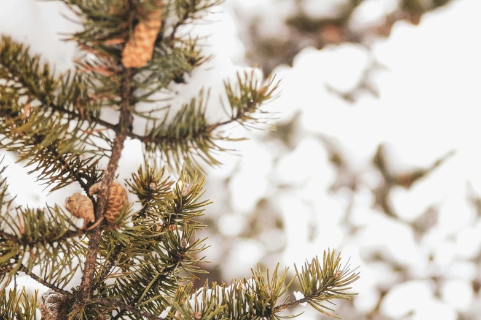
<question>Give me the width of the pine cone at column 113, row 199, please.</question>
<answer>3.8 centimeters.</answer>
